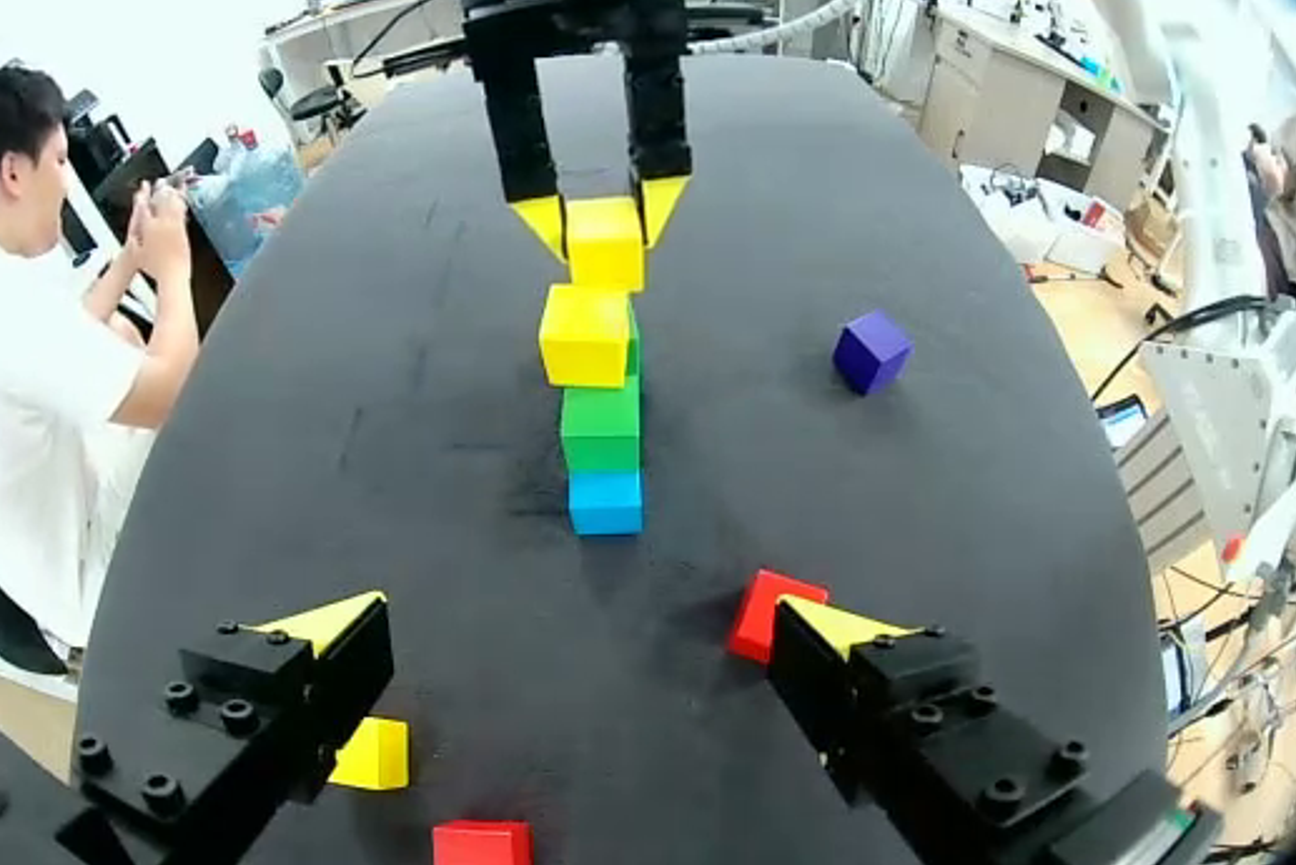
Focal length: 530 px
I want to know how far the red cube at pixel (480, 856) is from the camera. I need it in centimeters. around 14 cm
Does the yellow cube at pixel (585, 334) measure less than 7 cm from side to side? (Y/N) Y
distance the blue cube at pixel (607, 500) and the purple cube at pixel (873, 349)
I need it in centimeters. around 16 cm
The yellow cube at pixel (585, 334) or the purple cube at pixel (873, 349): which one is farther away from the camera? the purple cube
